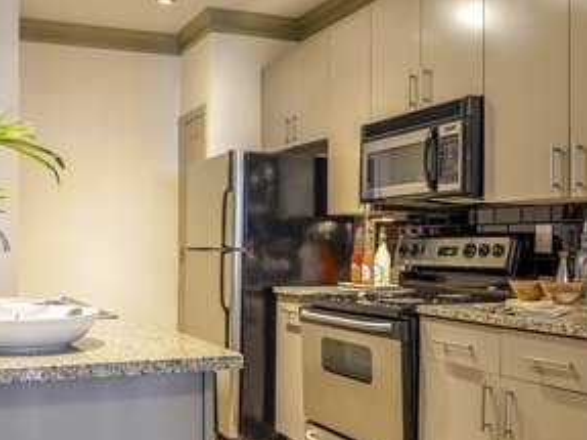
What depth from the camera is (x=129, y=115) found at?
15.5 ft

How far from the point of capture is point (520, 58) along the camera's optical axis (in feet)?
8.98

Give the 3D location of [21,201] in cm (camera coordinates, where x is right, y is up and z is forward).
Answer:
(-182, 13, 436)

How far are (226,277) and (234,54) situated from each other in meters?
1.56

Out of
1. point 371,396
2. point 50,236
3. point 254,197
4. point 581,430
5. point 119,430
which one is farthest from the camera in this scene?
point 50,236

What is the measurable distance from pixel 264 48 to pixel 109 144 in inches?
49.0

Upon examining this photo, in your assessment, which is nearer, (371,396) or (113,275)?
(371,396)

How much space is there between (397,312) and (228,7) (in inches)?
95.5

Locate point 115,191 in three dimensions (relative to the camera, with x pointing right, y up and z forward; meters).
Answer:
(-1.25, 0.20, 4.66)

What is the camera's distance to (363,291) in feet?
11.3

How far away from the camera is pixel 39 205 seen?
174 inches

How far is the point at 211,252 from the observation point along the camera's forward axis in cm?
387

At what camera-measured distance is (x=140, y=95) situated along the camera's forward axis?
188 inches

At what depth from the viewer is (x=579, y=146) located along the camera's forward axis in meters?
2.52

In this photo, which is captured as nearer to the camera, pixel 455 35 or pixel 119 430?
pixel 119 430

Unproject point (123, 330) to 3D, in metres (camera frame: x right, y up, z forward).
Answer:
(-0.47, -0.31, 1.82)

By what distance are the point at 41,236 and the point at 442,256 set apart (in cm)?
259

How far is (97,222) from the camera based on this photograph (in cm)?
459

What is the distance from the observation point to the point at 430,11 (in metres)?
3.18

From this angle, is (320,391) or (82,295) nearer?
(320,391)

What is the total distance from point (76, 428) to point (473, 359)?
1.55 metres

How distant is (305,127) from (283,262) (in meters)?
0.81

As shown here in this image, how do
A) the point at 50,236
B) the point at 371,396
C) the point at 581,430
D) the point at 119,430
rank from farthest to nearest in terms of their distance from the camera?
the point at 50,236
the point at 371,396
the point at 581,430
the point at 119,430
